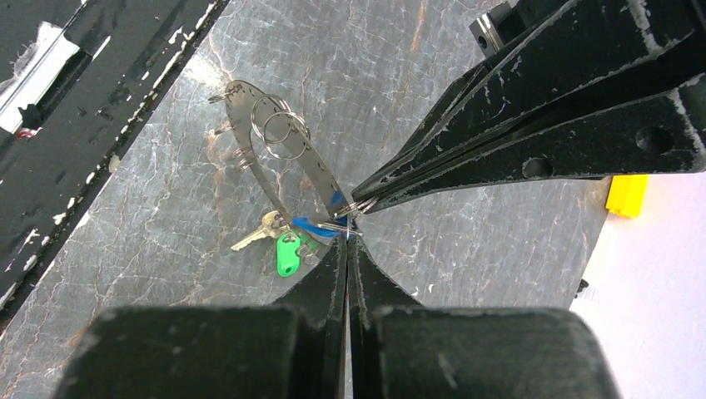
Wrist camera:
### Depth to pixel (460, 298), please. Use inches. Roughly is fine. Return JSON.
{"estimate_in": 19}

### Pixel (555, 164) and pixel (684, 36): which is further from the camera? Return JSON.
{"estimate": "pixel (555, 164)"}

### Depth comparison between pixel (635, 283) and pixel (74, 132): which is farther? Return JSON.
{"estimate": "pixel (635, 283)"}

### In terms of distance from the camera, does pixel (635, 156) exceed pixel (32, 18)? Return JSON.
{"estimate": false}

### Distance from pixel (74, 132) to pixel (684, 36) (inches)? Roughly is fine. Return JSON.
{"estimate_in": 12}

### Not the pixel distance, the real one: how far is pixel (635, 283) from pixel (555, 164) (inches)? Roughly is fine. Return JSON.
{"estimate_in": 27}

